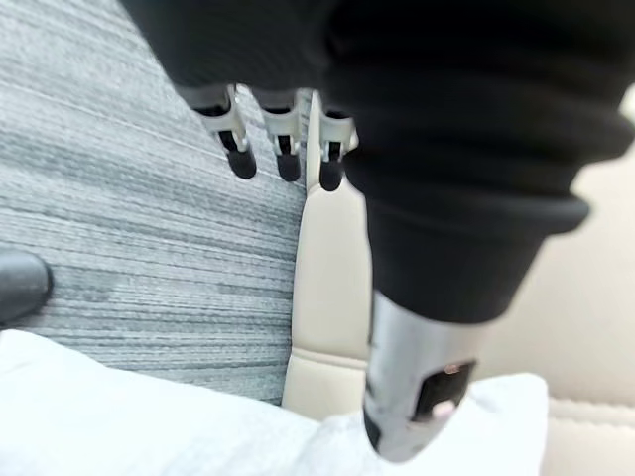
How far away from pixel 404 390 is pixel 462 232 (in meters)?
0.031

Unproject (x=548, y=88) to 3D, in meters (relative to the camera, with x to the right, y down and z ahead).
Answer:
(0.023, -0.017, 0.031)

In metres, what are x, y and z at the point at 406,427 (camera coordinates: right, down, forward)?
(0.018, 0.041, 0.068)

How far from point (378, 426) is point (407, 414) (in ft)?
0.039

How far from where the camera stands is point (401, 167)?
0.149 ft

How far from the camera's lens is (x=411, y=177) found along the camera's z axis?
4.5 cm

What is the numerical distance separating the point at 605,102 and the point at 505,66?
0.012 m

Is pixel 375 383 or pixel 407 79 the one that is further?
pixel 375 383

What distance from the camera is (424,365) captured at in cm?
4.9

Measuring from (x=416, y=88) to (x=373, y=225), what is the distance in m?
0.022

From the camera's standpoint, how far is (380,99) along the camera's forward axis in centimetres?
4.3

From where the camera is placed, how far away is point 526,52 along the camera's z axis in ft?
0.100

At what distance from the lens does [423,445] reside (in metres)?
0.076

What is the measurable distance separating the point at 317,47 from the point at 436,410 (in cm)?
7.1

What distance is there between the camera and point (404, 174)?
0.045 metres

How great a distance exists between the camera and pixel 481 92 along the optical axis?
0.032 m

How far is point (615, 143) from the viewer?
0.116 feet

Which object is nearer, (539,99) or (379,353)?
(539,99)

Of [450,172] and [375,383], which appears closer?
[450,172]

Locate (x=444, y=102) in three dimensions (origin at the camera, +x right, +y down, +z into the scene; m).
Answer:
(0.013, -0.016, 0.034)
